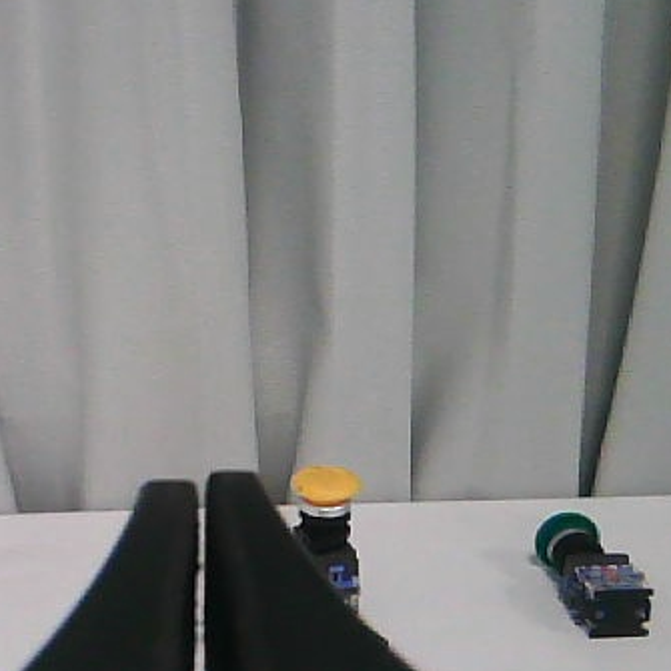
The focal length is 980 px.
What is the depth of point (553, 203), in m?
0.625
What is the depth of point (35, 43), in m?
0.602
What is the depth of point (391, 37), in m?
0.587
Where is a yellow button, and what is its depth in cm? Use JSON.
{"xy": [321, 485], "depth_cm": 54.1}
